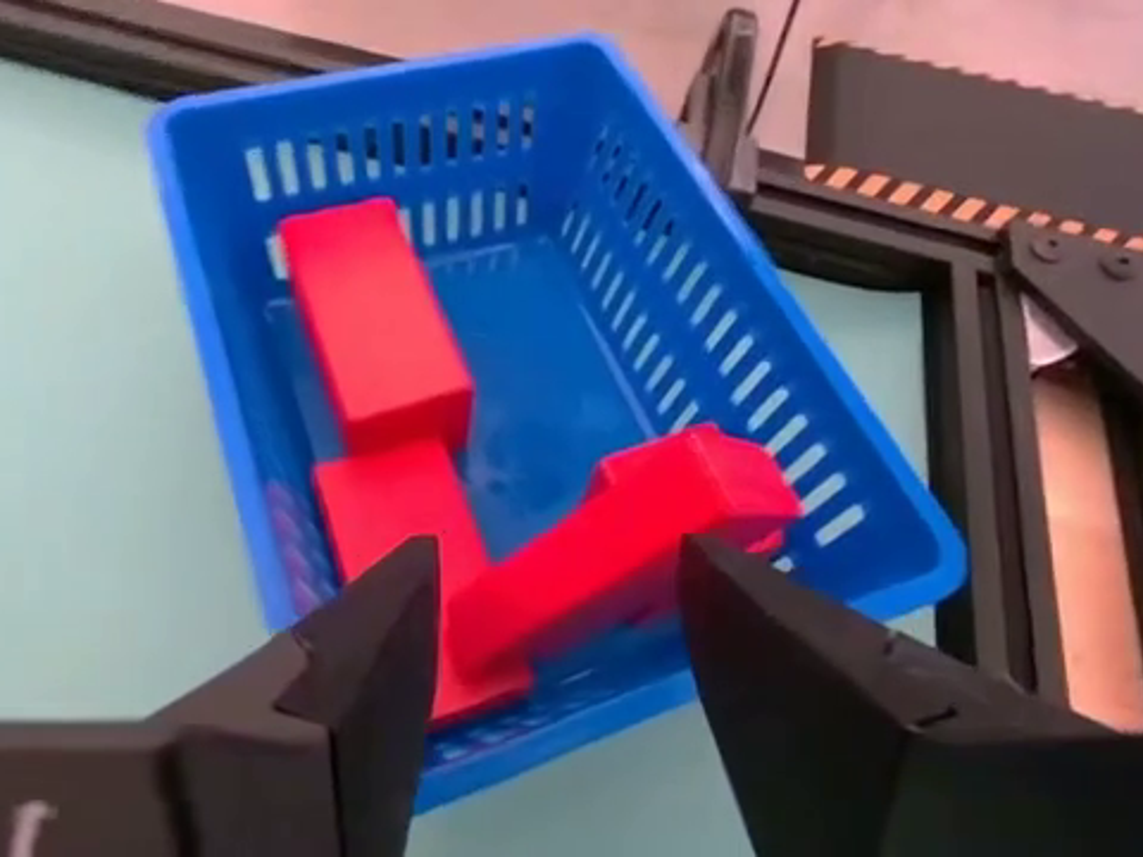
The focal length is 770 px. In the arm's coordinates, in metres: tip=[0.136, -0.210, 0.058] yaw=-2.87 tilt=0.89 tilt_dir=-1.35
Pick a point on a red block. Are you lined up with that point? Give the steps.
Red block: at (613, 560)
Spot straight below the gripper: (541, 606)
Gap right in the image ≈ 0.011 m
Gap up in the image ≈ 0.004 m
Image right, in the arm's axes = (cos(yaw), sin(yaw)) = (cos(-2.87), sin(-2.87)) = (-0.963, -0.268)
Image up, in the arm's axes = (-sin(yaw), cos(yaw)) = (0.268, -0.963)
Move = gap right × image right + gap up × image up = 0.011 × (-0.963, -0.268) + 0.004 × (0.268, -0.963) = (-0.010, -0.007) m
Target = tip + move = (0.136, -0.210) + (-0.010, -0.007) = (0.126, -0.217) m
Length of the move = √((-0.010)² + (-0.007)²) = 0.012 m
Lined up (within 0.02 m)? 0.012 < 0.02, so yes
